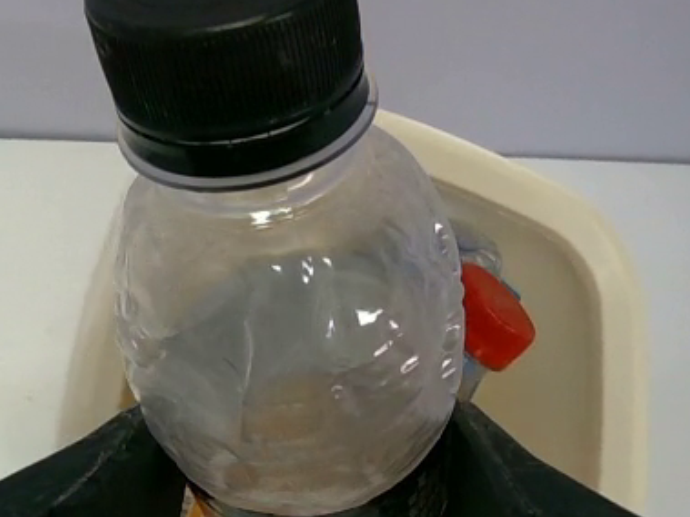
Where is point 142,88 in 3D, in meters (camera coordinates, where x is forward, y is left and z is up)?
(0.082, 0.023, 0.019)

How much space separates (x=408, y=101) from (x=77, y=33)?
0.730ft

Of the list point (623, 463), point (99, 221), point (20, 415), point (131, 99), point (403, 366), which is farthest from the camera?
point (99, 221)

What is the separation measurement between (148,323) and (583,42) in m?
0.429

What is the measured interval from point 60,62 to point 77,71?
0.037ft

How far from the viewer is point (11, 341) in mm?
426

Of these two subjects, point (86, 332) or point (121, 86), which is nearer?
point (121, 86)

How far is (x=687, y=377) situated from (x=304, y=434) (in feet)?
2.076

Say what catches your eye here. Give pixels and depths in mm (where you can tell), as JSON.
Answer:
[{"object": "clear black-capped bottle", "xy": [283, 341]}, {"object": "cream bin", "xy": [590, 341], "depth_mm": 276}]

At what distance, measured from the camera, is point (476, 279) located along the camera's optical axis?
0.253 m

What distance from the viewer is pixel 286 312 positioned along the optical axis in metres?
0.095

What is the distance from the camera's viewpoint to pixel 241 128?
0.083 meters

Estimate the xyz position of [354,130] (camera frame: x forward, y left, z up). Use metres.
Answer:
(0.093, -0.001, 0.016)

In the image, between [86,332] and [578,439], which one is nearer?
[86,332]

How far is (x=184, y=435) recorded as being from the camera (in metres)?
0.104

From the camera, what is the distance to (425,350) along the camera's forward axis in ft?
0.354

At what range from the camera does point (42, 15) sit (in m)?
0.357

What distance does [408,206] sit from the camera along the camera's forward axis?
0.349ft
